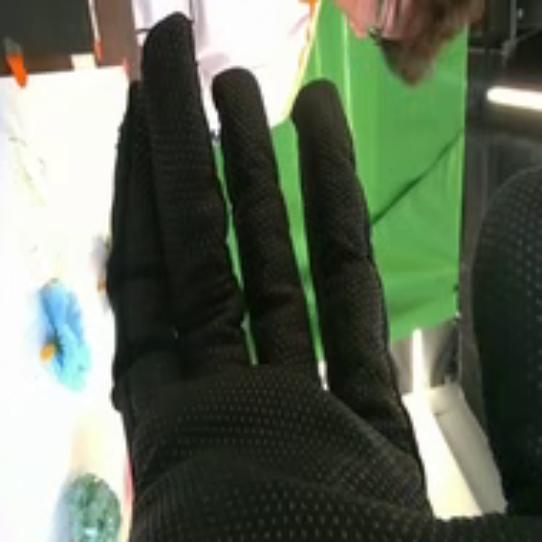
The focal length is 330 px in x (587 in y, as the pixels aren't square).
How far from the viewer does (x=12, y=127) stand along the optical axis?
0.205 m

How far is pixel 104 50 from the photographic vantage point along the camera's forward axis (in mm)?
342

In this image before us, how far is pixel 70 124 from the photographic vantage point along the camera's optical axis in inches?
10.52

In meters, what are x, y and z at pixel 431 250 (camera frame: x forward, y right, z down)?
(1.341, 0.649, -0.047)

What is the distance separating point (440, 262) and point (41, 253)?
1.414m

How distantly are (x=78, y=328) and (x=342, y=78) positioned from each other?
3.678ft

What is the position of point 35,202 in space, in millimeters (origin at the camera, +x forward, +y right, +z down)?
(222, -169, -28)

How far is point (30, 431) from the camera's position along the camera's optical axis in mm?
205

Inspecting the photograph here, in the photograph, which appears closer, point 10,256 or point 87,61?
point 10,256

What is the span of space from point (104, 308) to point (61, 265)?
6.1cm

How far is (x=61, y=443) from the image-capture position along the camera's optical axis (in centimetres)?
23.3

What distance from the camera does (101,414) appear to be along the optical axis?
284 millimetres

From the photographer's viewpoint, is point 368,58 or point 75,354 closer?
point 75,354

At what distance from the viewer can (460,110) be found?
1.265 meters

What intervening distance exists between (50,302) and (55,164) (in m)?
0.064

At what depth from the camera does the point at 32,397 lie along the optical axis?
0.209 m

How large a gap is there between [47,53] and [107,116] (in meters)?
0.086

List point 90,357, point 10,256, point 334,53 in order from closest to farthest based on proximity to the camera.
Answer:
point 10,256
point 90,357
point 334,53

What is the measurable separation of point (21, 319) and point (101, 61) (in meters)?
0.192

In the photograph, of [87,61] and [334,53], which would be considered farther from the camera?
[334,53]

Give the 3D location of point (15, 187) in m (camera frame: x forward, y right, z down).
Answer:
(0.204, -0.170, -0.031)

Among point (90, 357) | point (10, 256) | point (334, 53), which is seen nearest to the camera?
point (10, 256)

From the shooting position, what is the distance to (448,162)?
129.2cm
